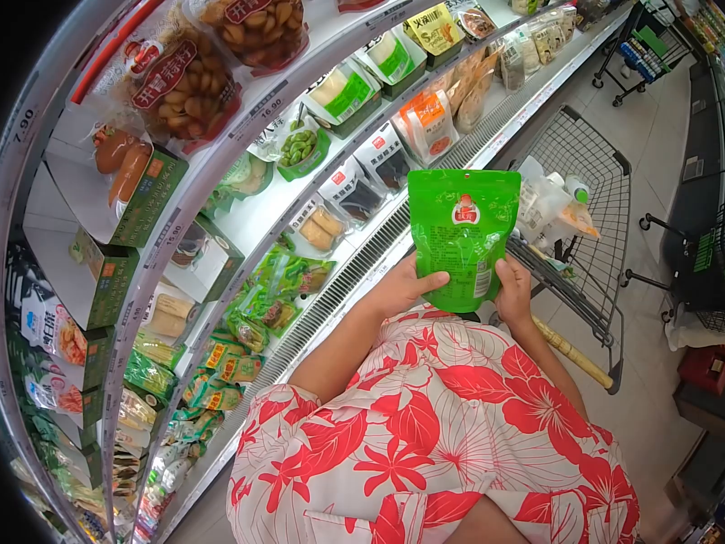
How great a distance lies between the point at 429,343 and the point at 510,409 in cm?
14.6

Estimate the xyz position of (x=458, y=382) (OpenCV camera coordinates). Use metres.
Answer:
(0.103, 0.121, 0.275)

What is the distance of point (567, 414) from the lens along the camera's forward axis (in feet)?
0.71

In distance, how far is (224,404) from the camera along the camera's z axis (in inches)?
37.14

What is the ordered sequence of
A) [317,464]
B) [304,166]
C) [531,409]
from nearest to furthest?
1. [317,464]
2. [531,409]
3. [304,166]

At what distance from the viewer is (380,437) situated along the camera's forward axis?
20.0 centimetres

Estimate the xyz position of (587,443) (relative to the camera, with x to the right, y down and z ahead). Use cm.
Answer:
(22.4, 17.5, 17.3)

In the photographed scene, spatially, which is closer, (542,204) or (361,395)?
(361,395)

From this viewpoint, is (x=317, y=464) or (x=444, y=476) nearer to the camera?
(x=444, y=476)

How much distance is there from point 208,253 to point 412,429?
62.2cm

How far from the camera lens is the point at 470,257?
356 mm

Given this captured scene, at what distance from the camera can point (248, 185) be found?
0.56 meters

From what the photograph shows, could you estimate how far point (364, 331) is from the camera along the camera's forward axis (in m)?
0.40

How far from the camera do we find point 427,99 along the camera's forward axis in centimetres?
74.5

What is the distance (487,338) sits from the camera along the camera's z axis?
0.36 m

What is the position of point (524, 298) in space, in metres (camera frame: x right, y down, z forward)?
(0.233, 0.037, 0.354)

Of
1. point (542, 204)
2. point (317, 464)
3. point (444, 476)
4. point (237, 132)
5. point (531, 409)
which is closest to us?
point (444, 476)

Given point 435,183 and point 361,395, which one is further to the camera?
point 435,183

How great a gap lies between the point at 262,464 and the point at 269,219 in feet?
1.68

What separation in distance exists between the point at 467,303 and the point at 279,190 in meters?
0.47

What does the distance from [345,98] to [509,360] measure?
56.4 cm

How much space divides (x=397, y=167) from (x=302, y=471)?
0.88 meters

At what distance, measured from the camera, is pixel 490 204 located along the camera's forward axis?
32.6 cm
